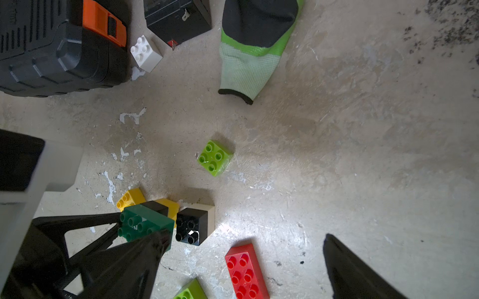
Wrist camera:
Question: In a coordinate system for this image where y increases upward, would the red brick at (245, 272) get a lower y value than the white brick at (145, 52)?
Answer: yes

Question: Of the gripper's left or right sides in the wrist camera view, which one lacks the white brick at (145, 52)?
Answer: right

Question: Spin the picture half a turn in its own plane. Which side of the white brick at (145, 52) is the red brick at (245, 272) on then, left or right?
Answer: left

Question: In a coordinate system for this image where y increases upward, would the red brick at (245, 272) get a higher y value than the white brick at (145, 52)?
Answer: no

